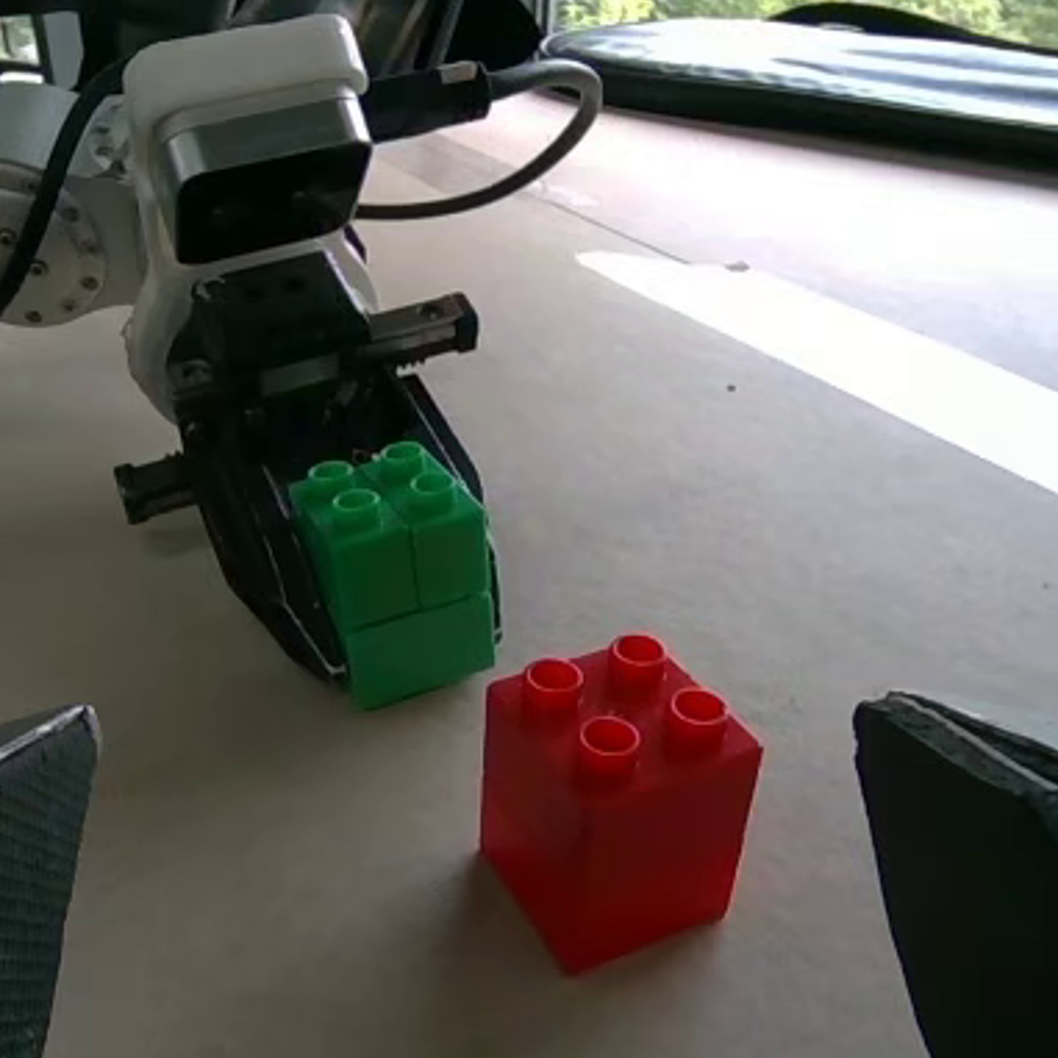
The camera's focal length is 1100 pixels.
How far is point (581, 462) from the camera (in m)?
0.310
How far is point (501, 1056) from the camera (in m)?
0.162
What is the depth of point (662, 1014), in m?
0.167
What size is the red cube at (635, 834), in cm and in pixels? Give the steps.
Physical span ≈ 4.7 cm
Endpoints: (570, 661), (672, 931)
Span in the image = √((672 - 570)² + (931 - 661)²) = 289 px
